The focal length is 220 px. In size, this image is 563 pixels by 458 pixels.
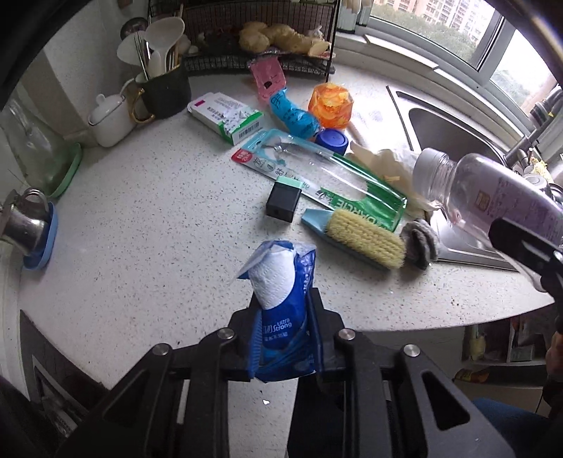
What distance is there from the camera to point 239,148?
264 mm

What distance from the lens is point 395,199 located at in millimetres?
233

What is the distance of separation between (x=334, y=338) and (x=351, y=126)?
314 millimetres

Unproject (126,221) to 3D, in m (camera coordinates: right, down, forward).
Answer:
(-0.204, -0.018, 0.220)

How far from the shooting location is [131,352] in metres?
0.166

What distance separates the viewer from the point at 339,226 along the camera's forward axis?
20.4cm

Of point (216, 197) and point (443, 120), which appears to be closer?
point (216, 197)

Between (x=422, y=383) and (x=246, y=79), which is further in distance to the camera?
(x=246, y=79)

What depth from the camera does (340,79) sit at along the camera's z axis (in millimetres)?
361

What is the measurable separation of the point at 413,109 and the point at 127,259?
0.606 meters

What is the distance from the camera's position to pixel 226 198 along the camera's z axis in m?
0.239

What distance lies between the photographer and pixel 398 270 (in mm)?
220

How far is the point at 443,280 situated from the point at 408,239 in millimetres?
86

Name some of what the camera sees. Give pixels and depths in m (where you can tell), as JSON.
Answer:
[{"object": "speckled white counter", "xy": [148, 218], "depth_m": 0.224}, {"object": "black block", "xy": [283, 203], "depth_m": 0.212}, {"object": "blue tissue pack", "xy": [282, 307], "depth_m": 0.092}, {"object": "long clear sleeve", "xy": [317, 173]}, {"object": "brush", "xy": [362, 238], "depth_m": 0.203}]

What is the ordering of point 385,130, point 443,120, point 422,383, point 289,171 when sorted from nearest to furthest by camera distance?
point 422,383, point 289,171, point 385,130, point 443,120

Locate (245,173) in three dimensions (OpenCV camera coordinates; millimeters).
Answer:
(-48, -77, 253)

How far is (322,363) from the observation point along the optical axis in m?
0.064

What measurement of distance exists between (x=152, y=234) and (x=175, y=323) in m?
0.105
